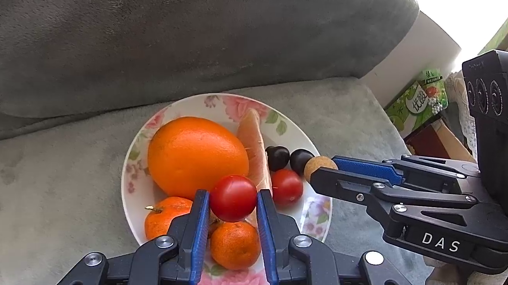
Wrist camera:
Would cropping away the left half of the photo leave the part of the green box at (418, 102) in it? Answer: yes
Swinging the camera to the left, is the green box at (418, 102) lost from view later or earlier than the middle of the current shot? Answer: earlier
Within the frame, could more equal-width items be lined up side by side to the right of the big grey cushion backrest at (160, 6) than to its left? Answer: yes
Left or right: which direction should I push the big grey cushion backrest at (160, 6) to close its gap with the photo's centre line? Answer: right
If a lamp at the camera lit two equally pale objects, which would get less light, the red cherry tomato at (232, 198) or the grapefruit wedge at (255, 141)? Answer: the grapefruit wedge
